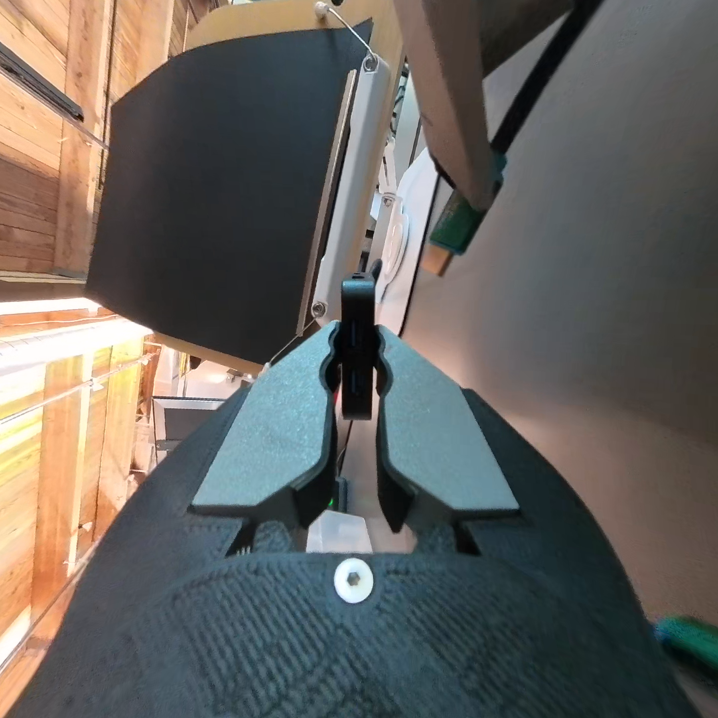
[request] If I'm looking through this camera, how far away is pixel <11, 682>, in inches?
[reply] Estimated at 147.8 in.
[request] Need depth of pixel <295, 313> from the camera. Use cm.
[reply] Depth: 28.3 cm.
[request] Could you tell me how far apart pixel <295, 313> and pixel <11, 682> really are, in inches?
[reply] Close to 257.2 in.
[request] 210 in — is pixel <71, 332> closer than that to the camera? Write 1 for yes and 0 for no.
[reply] 1
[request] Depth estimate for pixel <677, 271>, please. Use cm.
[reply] The depth is 9.8 cm.
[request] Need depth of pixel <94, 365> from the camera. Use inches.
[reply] Roughly 171.7 in from the viewpoint.
